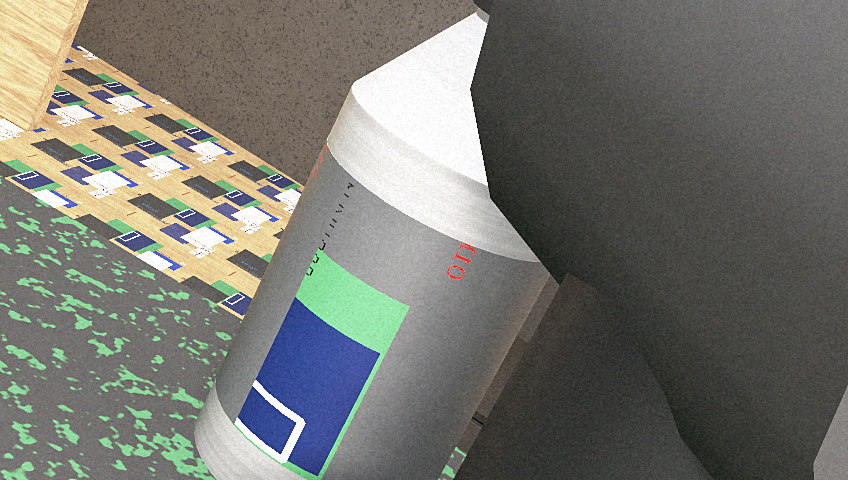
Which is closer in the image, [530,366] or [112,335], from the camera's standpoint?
[530,366]

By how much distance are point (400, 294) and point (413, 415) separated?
3.2 centimetres

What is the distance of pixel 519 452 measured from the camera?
0.651ft

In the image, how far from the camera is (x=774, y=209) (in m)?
0.15

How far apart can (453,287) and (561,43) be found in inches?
4.04

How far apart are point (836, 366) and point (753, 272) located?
1.8 cm

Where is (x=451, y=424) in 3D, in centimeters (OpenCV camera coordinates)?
(0.7, 4.5, 31.5)

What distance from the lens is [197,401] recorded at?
1.144ft

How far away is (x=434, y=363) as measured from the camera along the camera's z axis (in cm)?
30.0

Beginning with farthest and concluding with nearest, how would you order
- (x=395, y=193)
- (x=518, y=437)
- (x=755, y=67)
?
(x=395, y=193)
(x=518, y=437)
(x=755, y=67)

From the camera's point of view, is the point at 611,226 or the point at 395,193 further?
the point at 395,193

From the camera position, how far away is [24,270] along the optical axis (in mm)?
370

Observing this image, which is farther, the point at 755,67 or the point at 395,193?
the point at 395,193

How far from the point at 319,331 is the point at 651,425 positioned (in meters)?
0.13

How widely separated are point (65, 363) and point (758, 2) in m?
0.23

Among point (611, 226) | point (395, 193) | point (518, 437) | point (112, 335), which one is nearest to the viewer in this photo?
point (611, 226)

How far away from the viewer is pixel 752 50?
16.1cm

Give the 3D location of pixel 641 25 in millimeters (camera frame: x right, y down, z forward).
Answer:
(31, -30, 182)

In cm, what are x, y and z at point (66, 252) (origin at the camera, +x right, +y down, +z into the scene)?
(-11.0, 0.4, 39.2)

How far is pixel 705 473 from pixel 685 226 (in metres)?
0.04

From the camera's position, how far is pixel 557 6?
20.2 cm

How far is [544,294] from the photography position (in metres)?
1.65

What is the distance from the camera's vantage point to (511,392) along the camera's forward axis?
211mm
